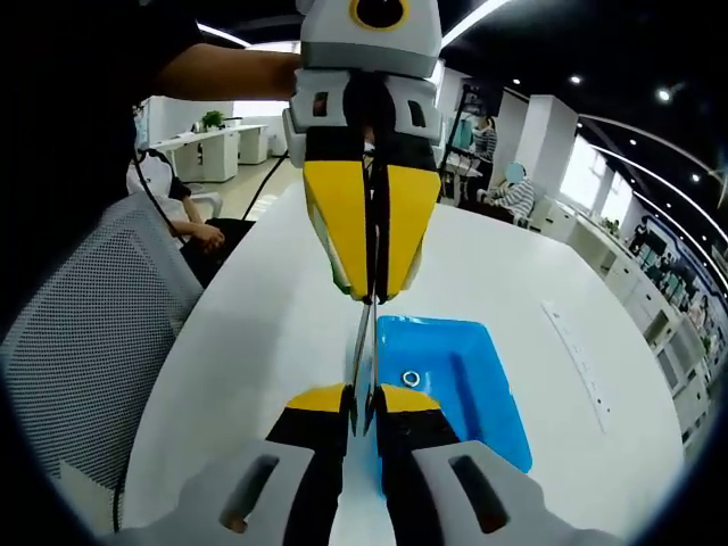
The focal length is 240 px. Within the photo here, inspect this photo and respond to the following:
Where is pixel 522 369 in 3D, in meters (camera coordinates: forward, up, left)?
(0.255, -0.122, -0.210)

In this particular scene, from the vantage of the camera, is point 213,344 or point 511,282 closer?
point 213,344

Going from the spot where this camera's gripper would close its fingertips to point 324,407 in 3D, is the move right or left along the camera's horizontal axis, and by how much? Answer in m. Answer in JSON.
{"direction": "left", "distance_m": 0.020}

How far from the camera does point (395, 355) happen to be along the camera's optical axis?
244mm

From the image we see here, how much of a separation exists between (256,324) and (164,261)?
0.14 meters

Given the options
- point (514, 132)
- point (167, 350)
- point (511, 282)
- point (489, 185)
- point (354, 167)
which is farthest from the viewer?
point (514, 132)

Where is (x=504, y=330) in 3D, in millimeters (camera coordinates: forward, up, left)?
(311, -78, -207)

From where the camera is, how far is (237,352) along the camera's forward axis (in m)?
0.21

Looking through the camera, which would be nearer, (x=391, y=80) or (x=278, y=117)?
(x=391, y=80)

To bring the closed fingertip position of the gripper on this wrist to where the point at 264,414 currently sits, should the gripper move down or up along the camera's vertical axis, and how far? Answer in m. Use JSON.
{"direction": "down", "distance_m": 0.056}

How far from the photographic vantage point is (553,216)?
2.52m

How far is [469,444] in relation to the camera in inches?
2.13

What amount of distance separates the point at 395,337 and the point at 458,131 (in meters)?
1.91

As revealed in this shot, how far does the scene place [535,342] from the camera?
298 mm

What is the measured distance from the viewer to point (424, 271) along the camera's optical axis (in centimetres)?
39.4

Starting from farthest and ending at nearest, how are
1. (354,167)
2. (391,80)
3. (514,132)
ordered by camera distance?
(514,132) → (391,80) → (354,167)

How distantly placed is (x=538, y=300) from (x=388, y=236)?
1.539 feet

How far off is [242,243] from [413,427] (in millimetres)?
385

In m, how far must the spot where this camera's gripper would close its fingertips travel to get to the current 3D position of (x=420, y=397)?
0.04

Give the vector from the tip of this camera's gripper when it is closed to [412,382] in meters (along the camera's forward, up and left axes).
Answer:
(0.098, -0.044, -0.043)

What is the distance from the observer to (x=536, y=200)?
1.75 metres

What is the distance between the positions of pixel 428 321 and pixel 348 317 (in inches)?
3.87

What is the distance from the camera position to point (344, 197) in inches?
2.93

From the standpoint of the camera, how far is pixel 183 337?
0.20 metres

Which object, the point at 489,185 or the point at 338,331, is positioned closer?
the point at 338,331

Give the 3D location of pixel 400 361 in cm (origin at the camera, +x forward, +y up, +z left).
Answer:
(24.2, -8.8, -3.7)

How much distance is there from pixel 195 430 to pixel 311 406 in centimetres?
16.1
